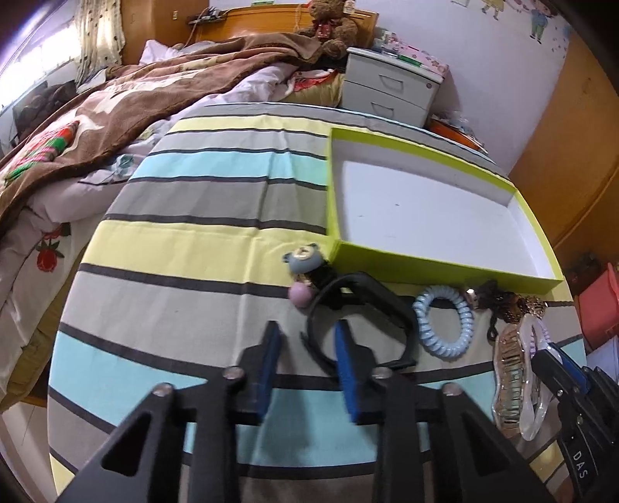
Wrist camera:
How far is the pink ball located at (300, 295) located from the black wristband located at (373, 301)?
~41 mm

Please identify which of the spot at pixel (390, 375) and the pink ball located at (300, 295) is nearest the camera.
the spot at pixel (390, 375)

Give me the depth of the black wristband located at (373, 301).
~130 mm

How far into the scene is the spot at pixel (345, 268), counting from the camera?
~143 mm

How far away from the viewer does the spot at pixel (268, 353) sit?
~97 mm

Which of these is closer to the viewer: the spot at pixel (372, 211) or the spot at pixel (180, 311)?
the spot at pixel (180, 311)

